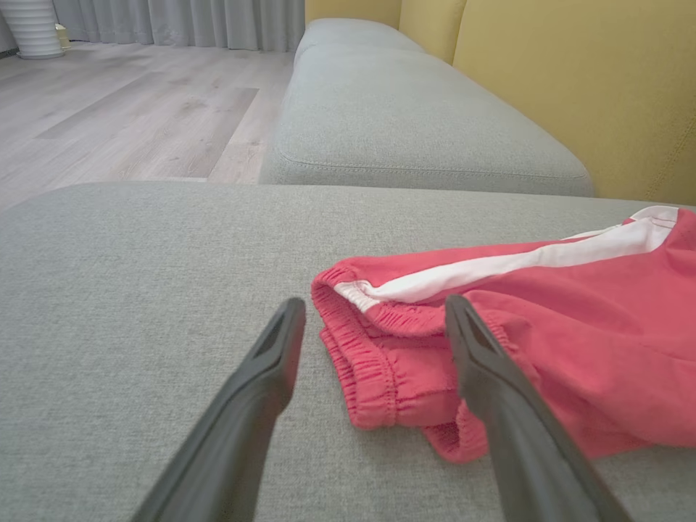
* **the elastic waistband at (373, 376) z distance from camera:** 6 in.
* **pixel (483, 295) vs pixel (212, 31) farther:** Pixel (212, 31).
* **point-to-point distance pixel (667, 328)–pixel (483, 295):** 5 in.
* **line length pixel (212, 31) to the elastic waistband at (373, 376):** 151 in.
